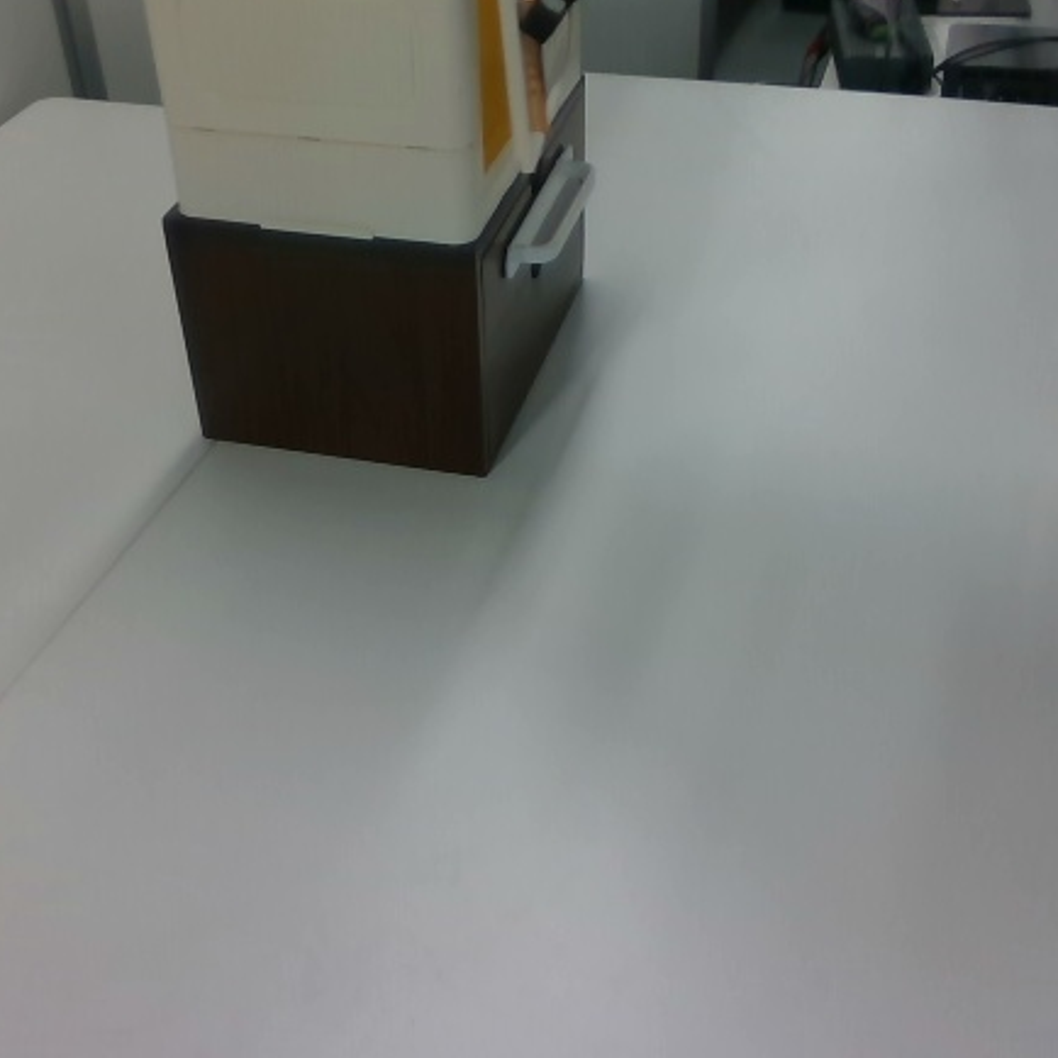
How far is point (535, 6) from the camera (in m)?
1.027
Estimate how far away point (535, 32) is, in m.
1.037
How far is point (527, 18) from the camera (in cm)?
102.6
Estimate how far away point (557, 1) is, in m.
1.014
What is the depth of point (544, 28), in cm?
102.6
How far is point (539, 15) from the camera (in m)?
1.023
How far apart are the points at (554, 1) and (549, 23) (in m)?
0.016
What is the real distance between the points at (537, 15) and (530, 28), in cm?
1.3
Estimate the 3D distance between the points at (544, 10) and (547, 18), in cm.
0.5
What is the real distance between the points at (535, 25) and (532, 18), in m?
0.005
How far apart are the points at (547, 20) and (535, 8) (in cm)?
1.2
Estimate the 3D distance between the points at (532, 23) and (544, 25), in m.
0.009
